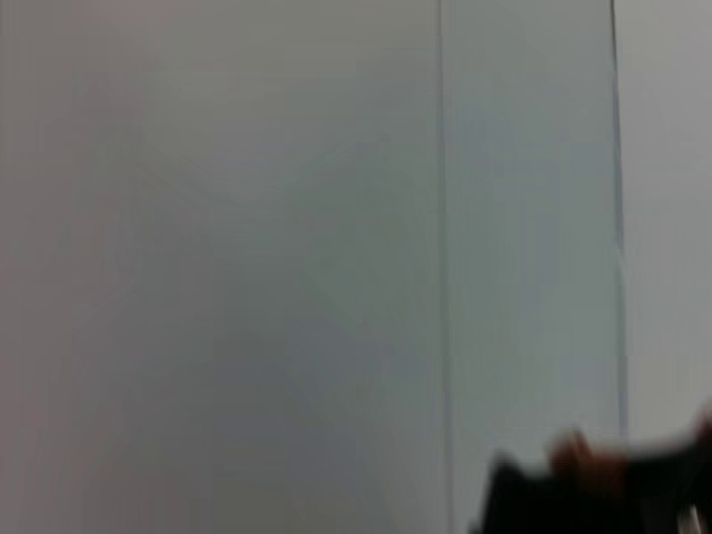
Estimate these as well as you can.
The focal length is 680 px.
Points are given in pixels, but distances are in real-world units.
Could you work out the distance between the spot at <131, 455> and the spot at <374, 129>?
approximately 31.2 centimeters
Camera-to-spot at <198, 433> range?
approximately 45.0 centimeters
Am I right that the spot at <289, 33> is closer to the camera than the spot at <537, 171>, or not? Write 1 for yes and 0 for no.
1
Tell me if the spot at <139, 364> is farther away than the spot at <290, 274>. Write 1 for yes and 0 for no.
0
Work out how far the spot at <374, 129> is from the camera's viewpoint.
approximately 56.2 centimeters
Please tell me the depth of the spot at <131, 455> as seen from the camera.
approximately 42.3 centimeters
